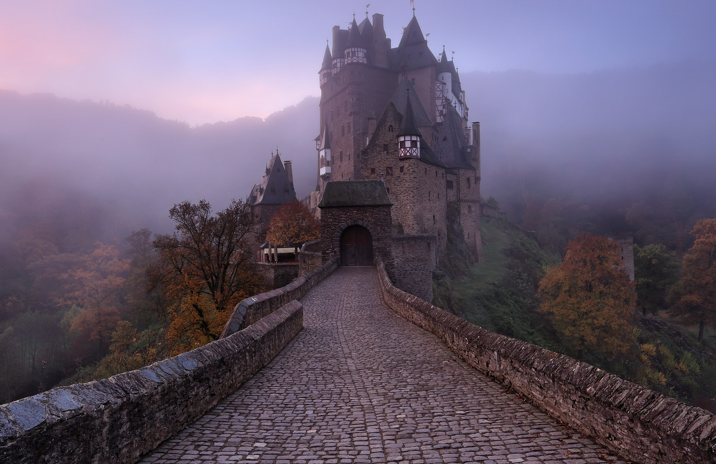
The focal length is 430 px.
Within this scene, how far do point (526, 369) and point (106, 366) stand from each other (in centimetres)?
3868

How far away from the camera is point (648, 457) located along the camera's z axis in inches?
152

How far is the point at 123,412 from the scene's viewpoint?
405 cm

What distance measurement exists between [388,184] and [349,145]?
71.9 feet

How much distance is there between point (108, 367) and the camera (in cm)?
3467

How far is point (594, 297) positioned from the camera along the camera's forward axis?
104ft

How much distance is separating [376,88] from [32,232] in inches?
2400

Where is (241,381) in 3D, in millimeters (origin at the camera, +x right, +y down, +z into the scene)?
(-1802, 2319, 6875)

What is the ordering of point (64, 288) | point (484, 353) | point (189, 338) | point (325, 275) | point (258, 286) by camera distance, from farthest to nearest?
point (64, 288) > point (258, 286) > point (189, 338) > point (325, 275) > point (484, 353)

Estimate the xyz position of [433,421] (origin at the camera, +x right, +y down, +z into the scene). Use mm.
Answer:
(910, 2258, 5239)

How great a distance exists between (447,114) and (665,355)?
3344 centimetres

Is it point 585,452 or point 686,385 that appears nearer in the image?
point 585,452

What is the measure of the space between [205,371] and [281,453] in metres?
1.76

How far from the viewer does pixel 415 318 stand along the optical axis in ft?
38.6

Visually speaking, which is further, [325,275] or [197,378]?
[325,275]

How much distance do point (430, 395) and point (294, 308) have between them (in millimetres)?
5242

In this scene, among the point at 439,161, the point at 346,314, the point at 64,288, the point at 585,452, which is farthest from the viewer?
the point at 64,288

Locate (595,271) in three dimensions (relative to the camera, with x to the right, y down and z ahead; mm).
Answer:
(17947, 2975, 32489)

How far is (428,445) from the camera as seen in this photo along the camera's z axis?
15.1ft

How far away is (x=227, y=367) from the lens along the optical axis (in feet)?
20.9

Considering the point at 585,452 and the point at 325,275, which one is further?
the point at 325,275

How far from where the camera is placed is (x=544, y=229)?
70.2m

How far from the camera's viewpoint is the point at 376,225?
24.4m
